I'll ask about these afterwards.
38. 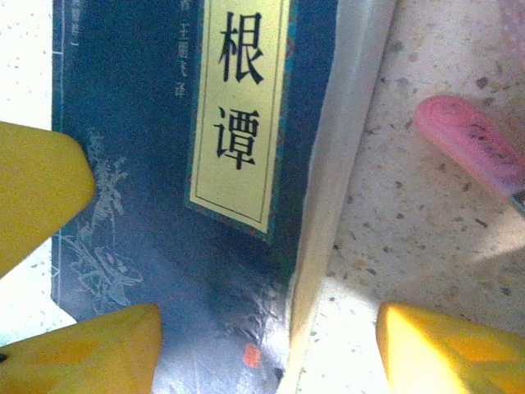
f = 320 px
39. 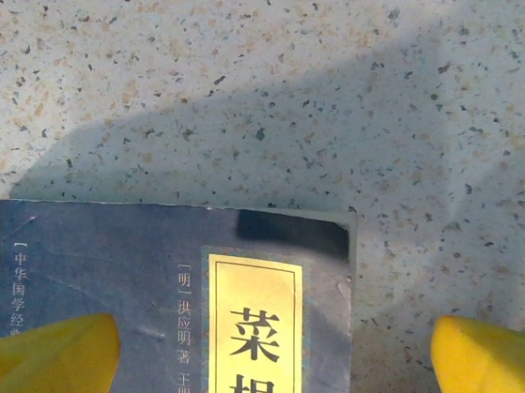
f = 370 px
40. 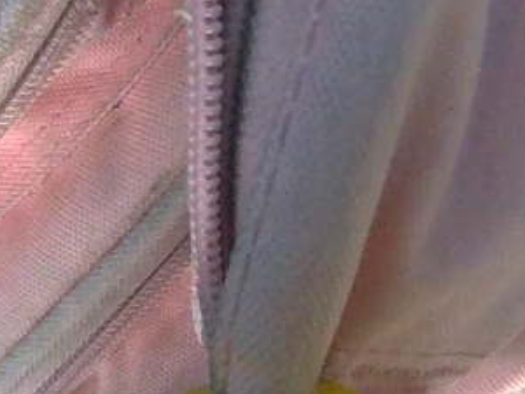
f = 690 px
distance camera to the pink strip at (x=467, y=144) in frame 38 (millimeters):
67
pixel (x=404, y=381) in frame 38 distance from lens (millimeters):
76
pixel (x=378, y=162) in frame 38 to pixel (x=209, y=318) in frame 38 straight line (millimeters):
76
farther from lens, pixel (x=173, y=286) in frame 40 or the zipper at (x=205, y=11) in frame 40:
pixel (x=173, y=286) in frame 40
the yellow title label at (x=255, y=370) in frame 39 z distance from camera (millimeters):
110
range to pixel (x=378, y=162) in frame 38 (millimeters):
87
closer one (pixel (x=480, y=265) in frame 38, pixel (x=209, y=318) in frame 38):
pixel (x=480, y=265) in frame 38
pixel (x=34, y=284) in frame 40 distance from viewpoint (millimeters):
126
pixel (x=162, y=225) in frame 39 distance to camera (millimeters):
118
